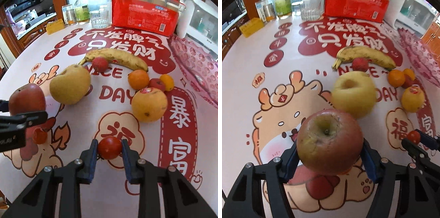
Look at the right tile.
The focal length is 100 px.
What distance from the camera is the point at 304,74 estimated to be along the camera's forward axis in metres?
0.192

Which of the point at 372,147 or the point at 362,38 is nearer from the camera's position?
the point at 372,147

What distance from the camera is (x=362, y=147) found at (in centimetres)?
9.3

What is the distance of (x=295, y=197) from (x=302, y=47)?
32.3 centimetres

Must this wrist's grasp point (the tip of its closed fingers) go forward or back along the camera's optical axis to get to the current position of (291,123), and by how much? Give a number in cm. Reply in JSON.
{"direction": "forward", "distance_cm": 3.1}

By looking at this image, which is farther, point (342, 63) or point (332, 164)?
point (342, 63)

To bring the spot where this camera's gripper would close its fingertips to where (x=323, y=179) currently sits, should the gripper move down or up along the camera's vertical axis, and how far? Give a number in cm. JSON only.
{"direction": "down", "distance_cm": 7.0}

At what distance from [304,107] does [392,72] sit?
0.190m

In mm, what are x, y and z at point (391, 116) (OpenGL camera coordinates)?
(118, -13, -178)

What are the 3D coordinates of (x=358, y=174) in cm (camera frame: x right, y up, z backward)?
(4.7, -10.7, -14.1)

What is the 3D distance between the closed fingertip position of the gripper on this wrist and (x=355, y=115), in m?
0.047

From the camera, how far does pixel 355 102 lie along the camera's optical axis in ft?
0.408

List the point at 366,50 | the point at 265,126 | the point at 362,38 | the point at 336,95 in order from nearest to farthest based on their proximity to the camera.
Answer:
the point at 336,95, the point at 265,126, the point at 366,50, the point at 362,38

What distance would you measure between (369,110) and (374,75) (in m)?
0.113

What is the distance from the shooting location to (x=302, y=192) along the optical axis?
0.124 metres

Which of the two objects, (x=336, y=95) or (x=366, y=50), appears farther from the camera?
(x=366, y=50)

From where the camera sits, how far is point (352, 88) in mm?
128

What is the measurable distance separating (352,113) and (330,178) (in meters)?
0.107

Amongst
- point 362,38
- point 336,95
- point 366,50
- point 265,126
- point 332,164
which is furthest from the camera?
point 362,38

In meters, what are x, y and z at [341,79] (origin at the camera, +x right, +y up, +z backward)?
(0.015, 0.041, -0.142)

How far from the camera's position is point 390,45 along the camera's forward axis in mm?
263

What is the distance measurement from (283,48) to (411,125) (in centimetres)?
36.2

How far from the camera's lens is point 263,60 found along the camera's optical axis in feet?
0.664

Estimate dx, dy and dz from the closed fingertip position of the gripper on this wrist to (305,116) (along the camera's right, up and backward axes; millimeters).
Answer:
(-39, 29, -38)

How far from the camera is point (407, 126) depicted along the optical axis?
0.174 m

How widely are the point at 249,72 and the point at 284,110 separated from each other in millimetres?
163

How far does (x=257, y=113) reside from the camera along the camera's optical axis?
6.32 inches
